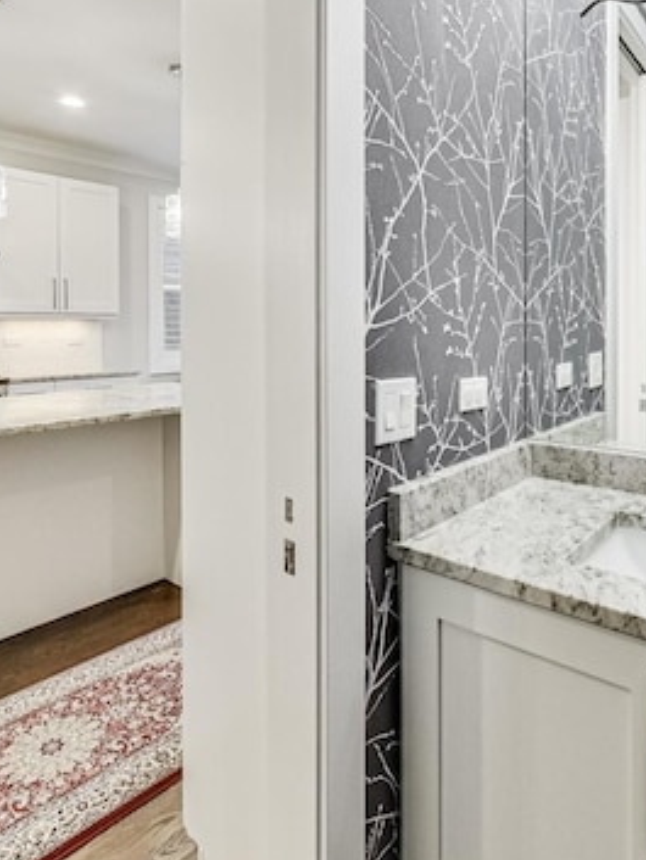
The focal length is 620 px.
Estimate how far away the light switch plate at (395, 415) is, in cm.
111.9
